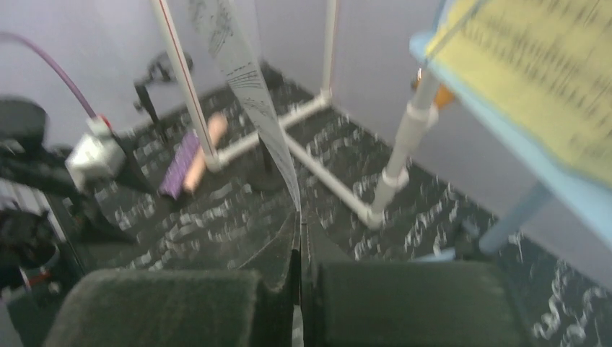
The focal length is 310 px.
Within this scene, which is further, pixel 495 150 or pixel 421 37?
pixel 495 150

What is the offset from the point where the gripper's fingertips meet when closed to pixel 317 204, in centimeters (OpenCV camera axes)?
(2.8, 4.4, 57.2)

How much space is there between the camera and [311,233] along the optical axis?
11.1cm

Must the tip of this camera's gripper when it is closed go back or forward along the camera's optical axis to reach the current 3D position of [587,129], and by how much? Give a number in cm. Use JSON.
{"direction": "forward", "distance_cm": 3.4}

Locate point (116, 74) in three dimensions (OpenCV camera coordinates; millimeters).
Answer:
(-496, -267, 809)

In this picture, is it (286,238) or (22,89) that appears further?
(22,89)

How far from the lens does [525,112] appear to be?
0.23 m

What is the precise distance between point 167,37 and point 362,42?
0.44 meters

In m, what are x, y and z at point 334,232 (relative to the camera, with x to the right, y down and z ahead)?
(0.060, 0.120, 0.676)

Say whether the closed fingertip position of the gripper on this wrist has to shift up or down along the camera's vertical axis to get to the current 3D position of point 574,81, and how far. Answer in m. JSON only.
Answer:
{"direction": "up", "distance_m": 0.078}

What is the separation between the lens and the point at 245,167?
78.6 cm

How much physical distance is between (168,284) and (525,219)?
14.35 inches

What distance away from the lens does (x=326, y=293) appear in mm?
41

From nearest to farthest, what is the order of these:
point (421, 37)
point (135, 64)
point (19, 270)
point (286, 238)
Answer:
point (286, 238)
point (421, 37)
point (19, 270)
point (135, 64)

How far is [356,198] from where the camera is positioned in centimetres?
70.0

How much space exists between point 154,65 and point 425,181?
691mm

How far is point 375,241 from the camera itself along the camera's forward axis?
2.178 ft

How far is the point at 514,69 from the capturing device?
232 mm

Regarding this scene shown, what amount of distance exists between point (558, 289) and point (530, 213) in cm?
44.6

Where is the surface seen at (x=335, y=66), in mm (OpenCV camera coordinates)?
(79, -297, 841)

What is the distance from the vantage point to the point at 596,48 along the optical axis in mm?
179

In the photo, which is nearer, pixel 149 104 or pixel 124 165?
pixel 124 165

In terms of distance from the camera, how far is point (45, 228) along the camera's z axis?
0.59 m

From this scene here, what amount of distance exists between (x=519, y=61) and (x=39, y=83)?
3.005ft

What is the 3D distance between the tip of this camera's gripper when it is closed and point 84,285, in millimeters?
119

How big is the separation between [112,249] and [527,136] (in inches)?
28.61

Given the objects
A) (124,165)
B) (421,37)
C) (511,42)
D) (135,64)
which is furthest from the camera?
(135,64)
